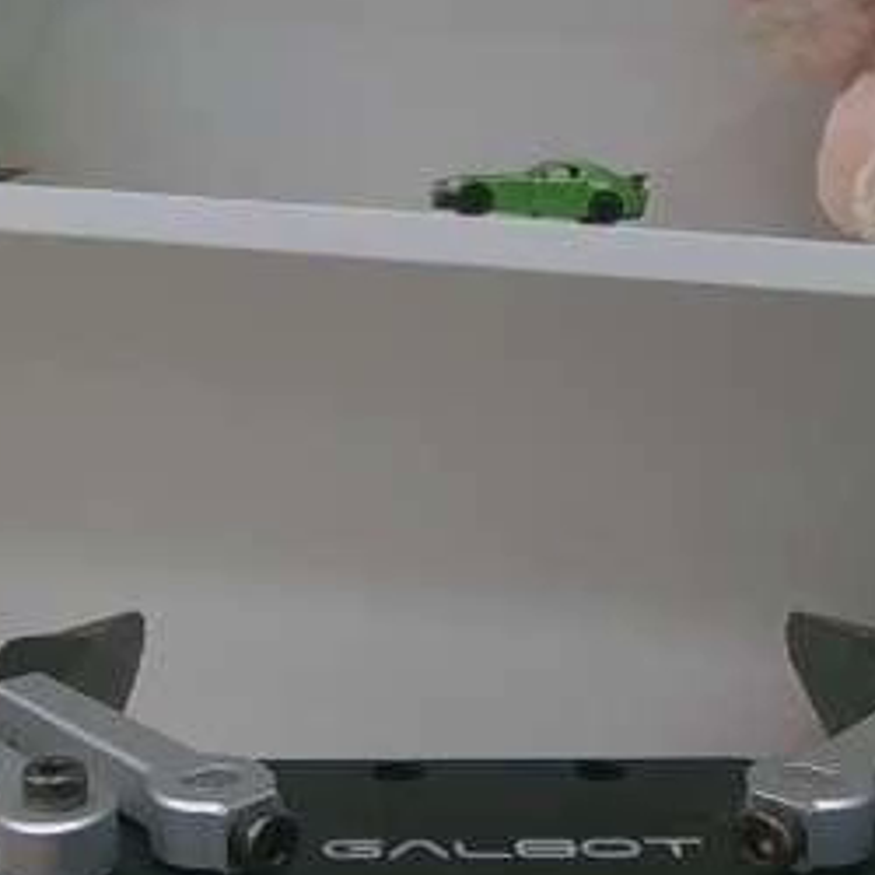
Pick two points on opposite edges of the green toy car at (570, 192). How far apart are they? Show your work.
Physical size ≈ 8.3 cm
Edges: (432, 192), (649, 192)
Size in the image = 649 − 432 = 217 px
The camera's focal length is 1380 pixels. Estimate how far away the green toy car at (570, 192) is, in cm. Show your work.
Depth = focal length × physical size ÷ size in the image = 1380 × 8.3 ÷ 217 = 52.8 cm
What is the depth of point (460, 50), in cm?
73.7
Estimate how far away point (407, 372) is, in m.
0.752
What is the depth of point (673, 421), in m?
0.735
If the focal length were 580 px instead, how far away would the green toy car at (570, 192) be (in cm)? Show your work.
Depth = focal length × physical size ÷ size in the image = 580 × 8.3 ÷ 217 = 22.2 cm
